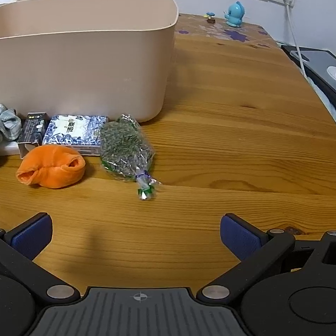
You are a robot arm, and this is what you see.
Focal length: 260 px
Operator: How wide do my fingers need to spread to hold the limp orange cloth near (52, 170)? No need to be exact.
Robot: 41 millimeters.
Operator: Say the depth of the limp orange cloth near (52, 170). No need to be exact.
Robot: 232 millimeters.
